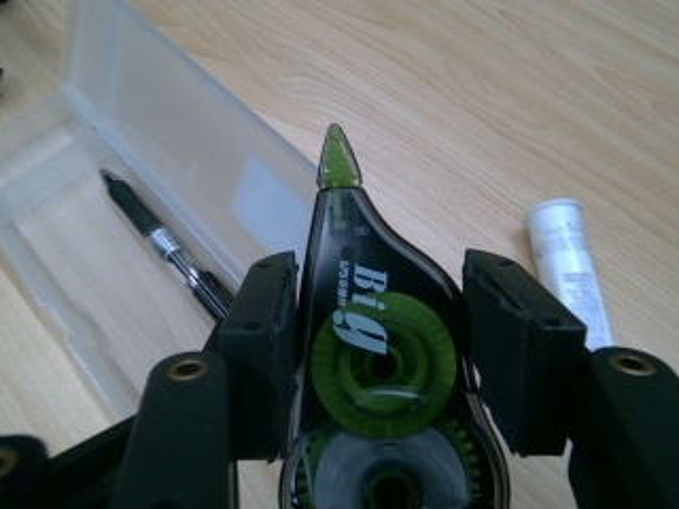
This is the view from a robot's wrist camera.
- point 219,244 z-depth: 239mm.
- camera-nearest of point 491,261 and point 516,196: Point 491,261.
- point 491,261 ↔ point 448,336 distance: 19mm.
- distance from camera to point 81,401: 207mm.
